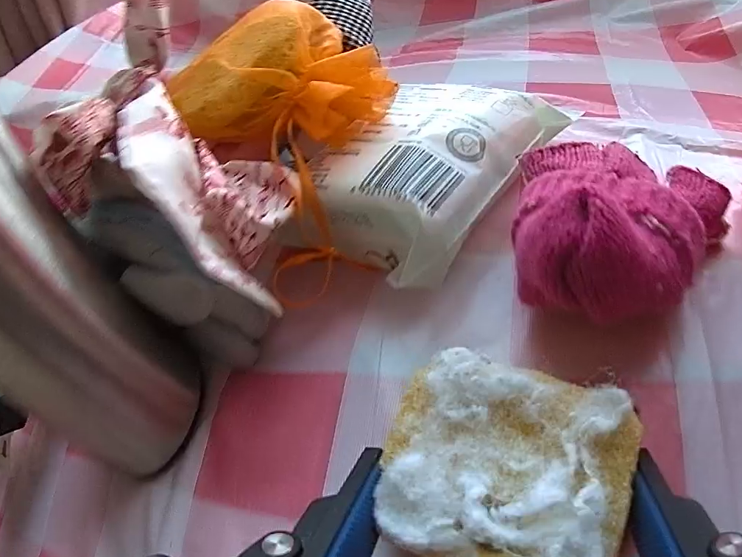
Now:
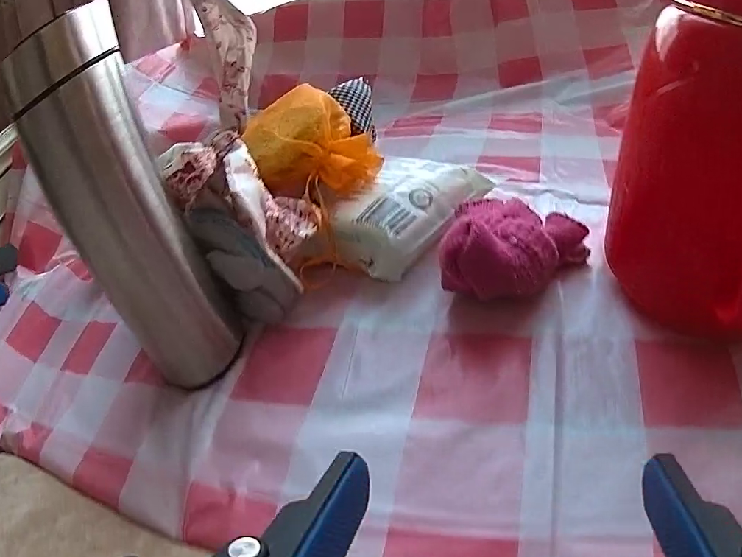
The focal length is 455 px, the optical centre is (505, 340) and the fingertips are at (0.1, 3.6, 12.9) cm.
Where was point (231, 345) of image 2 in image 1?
[186, 406]
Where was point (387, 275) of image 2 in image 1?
[420, 283]
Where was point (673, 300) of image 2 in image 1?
out of view
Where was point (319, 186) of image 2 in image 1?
[296, 137]
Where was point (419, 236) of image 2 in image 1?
[468, 209]
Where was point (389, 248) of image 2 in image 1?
[421, 234]
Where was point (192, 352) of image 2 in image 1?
[125, 434]
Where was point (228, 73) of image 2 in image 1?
out of view
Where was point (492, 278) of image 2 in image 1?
[626, 288]
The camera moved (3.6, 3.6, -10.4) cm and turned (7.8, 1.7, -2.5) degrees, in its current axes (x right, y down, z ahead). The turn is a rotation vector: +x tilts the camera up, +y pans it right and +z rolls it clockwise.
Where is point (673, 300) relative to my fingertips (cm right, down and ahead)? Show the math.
Match in image 1: out of view, so can't triangulate
Estimated depth ~ 22.6 cm
Right of the camera ~ 8.8 cm
Down from the camera ~ -2.1 cm
From the fingertips = (right, down, depth) - fingertips = (8.8, -2.1, 22.6) - (0.1, 3.6, 12.9) = (8.7, -5.7, 9.7) cm
Between the fingers? no
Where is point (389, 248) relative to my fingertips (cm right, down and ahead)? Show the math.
Match in image 1: (421, 234)
Lens distortion: small
Corrected for the turn = (421, 234) rotated by (-7.8, -1.7, 2.5) degrees = (412, 293)
Disparity in y = 293 - 248 = 45 px
Pixels from centre = 293 - 340 = -47 px
Depth = (focal length * move down - pixels from centre * move ahead) / disparity = (455 * 3.6 - (-47) * (-10.4)) / 45 = (1638 - 488.8) / 45 = 1149.2 / 45 = 25.5 cm
Right of the camera ~ -6.8 cm
Down from the camera ~ -5.4 cm
From the fingertips = (right, down, depth) - fingertips = (-6.8, -5.4, 25.5) - (0.1, 3.6, 12.9) = (-6.9, -9.0, 12.6) cm
Between the fingers? no
